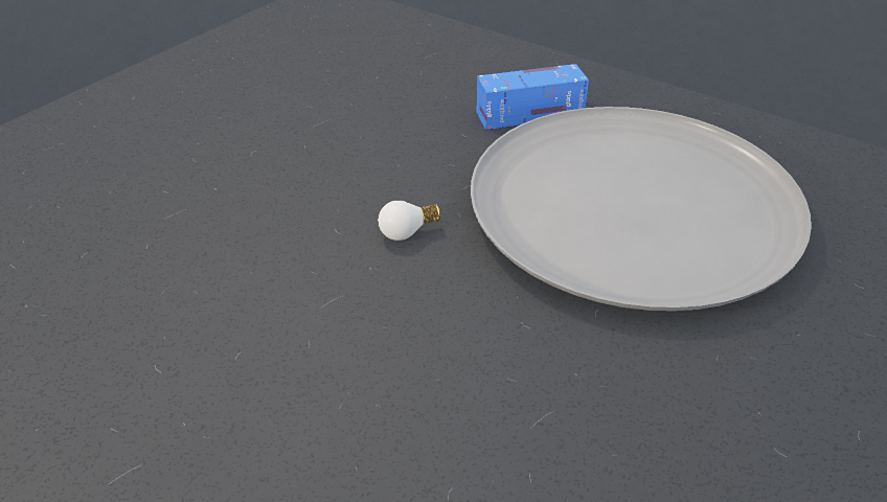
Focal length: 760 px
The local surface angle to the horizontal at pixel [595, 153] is 0 deg.
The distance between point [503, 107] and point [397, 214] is 19 cm.
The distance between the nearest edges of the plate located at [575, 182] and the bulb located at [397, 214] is 3 cm.
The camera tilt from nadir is 49 deg.
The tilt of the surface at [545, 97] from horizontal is 90 deg.
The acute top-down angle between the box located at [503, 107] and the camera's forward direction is 78 deg.
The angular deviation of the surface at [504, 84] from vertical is 89 deg.
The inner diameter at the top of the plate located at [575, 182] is 26 cm.
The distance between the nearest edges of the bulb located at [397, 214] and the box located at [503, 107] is 15 cm.
